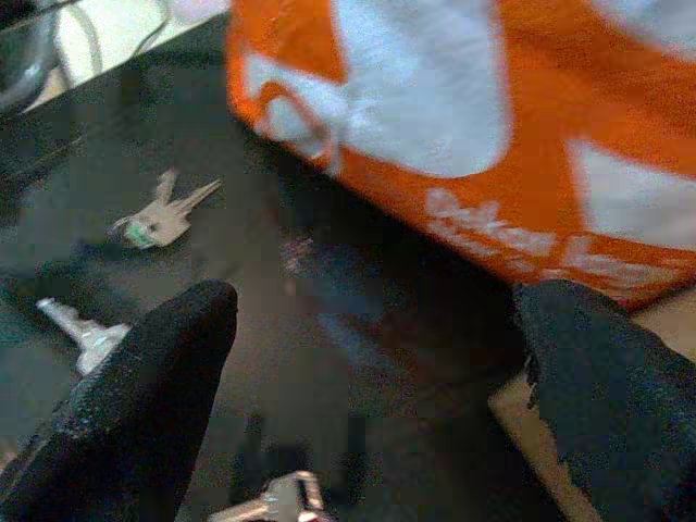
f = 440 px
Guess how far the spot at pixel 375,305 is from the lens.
22.2 cm

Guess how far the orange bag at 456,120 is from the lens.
15.3 cm

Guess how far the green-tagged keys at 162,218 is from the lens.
23.1 cm

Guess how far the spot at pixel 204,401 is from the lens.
8.1 cm

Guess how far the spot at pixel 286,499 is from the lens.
18.0 cm

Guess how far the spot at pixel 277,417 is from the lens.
19.8 cm

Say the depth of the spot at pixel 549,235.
16.8 cm

